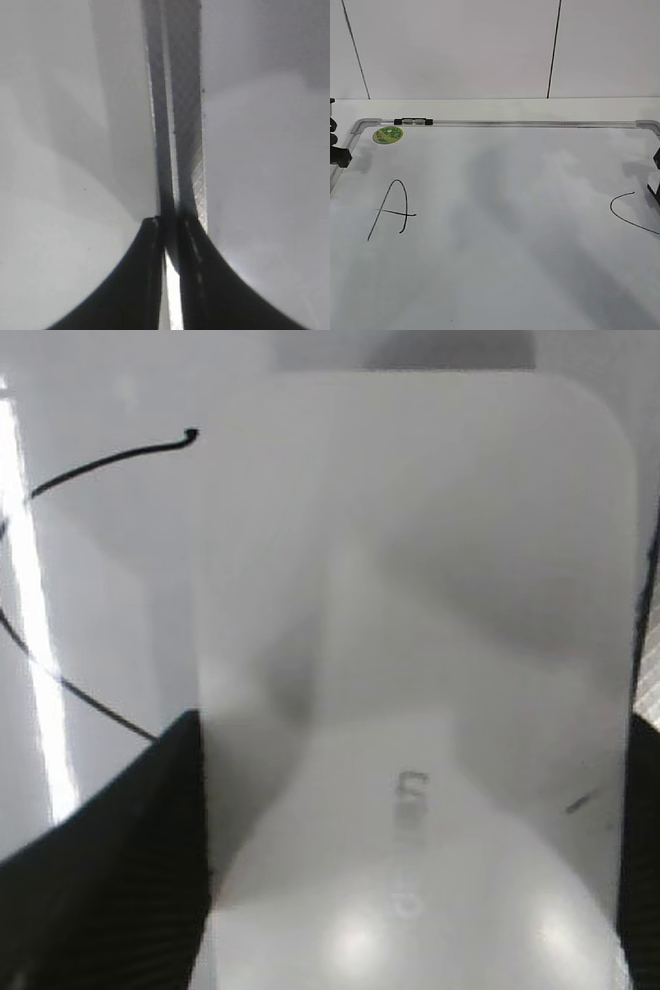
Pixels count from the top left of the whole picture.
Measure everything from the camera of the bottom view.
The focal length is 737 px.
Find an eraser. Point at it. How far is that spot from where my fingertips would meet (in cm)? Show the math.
Where the fingertips would meet: pixel (408, 756), depth: about 12.1 cm
Eraser: pixel (414, 569), depth: about 9.9 cm
Ahead = object depth - fingertip depth = 9.9 - 12.1 = -2.2 cm
Right of the fingertips: about 0.1 cm
Down from the fingertips: about -3.0 cm
Distance = sqrt(ahead^2 + right^2 + down^2) = sqrt((-2.2)^2 + 0.1^2 + (-3.0)^2) = 3.7 cm
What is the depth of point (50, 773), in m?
0.171
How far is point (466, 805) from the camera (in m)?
0.104
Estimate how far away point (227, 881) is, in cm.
10.8
